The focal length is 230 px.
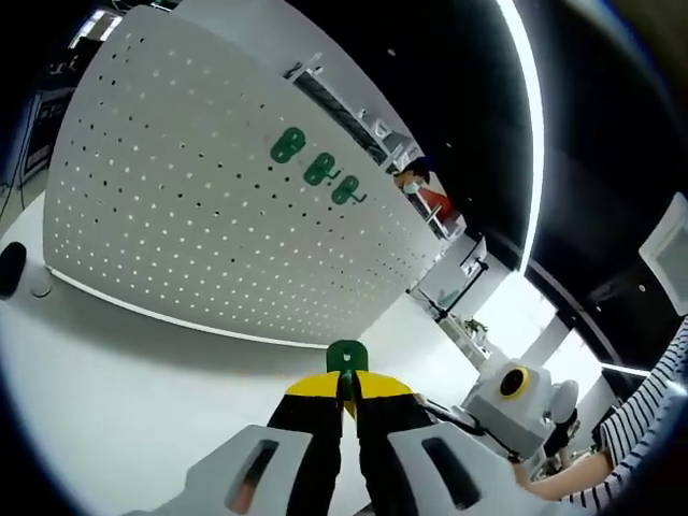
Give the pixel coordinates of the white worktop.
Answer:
(130, 377)

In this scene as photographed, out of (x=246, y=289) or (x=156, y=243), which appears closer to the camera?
(x=156, y=243)

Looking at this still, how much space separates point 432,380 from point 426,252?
619 millimetres

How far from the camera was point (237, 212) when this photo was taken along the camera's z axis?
24.4 centimetres

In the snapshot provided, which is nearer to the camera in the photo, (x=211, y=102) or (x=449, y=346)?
(x=211, y=102)

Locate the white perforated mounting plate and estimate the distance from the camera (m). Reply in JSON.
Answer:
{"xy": [215, 205], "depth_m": 0.226}

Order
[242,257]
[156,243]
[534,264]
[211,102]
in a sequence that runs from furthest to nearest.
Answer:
[534,264] > [242,257] > [156,243] > [211,102]

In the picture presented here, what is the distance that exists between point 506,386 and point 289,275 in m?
0.314

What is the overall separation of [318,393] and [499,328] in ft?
17.676

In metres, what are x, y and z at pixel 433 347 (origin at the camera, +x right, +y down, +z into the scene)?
(0.505, 0.474, 1.182)

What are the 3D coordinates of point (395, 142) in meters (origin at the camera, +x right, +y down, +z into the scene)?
(0.630, -1.575, 2.573)

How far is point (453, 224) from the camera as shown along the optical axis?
14.451 feet

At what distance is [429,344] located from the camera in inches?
46.47

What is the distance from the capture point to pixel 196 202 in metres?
0.210

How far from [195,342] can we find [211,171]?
0.260 metres

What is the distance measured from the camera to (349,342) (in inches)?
5.08

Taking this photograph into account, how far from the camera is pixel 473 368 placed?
4.794 ft

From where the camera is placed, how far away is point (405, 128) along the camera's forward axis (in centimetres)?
294.3

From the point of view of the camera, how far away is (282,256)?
316 mm
